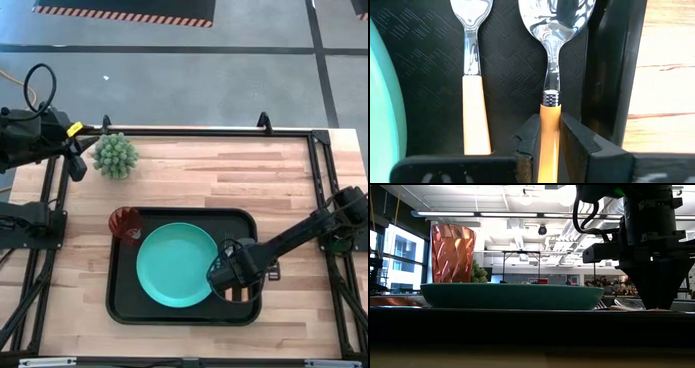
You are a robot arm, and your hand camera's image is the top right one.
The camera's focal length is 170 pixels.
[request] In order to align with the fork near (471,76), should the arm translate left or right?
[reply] left
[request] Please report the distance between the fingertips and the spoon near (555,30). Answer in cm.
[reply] 5.6 centimeters
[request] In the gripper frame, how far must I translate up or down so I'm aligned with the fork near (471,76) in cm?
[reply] up by 3.1 centimeters
